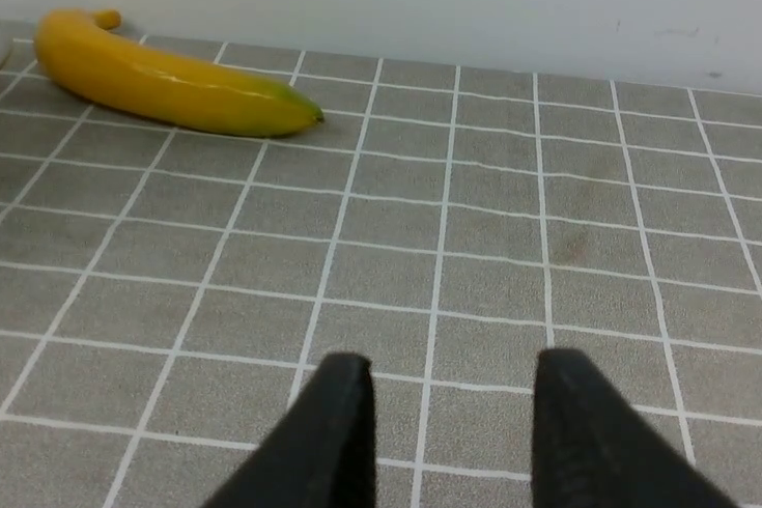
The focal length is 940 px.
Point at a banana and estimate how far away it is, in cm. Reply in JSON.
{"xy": [177, 89], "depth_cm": 48.7}
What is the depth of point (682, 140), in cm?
53.4
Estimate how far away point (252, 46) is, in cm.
60.1
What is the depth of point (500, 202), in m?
0.46
